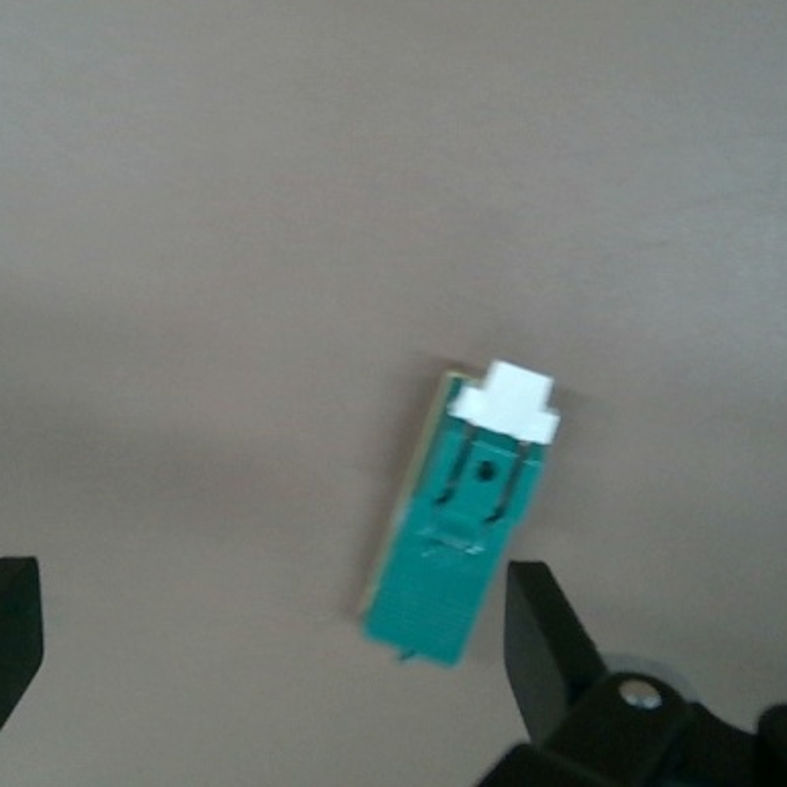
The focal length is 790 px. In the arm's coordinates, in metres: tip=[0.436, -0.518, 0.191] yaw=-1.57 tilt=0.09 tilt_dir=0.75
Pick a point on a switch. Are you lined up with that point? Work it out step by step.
Switch: at (463, 522)
Where the gripper would land: (329, 431)
Offset right in the image ≈ 0.058 m
Offset up in the image ≈ -0.032 m
Image right, in the arm's axes = (cos(yaw), sin(yaw)) = (cos(-1.57), sin(-1.57)) = (0.001, -1.000)
Image up, in the arm's axes = (-sin(yaw), cos(yaw)) = (1.000, 0.001)
Move = offset right × image right + offset up × image up = 0.058 × (0.001, -1.000) + (-0.032) × (1.000, 0.001) = (-0.032, -0.058) m
Goal = tip + move = (0.436, -0.518) + (-0.032, -0.058) = (0.404, -0.576) m
Distance to move = √((-0.032)² + (-0.058)²) = 0.066 m
Lined up (within 0.02 m)? 0.066 ≥ 0.02, so no
